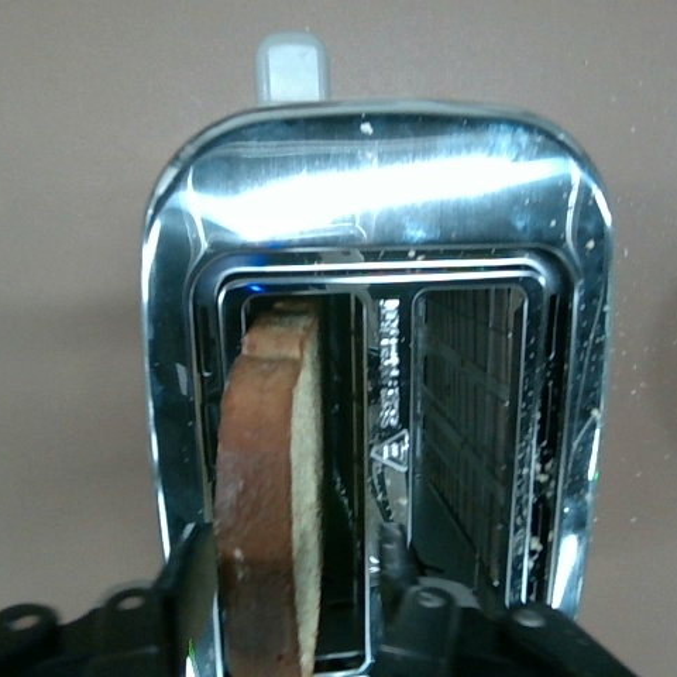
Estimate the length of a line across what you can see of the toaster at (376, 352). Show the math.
Real span ≈ 18.3 cm
Edge pixels: (376, 102), (376, 645)
Span in pixels = 645 − 102 = 543 px
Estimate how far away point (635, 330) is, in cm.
37.6
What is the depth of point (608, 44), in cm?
33.1
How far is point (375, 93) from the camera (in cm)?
32.2
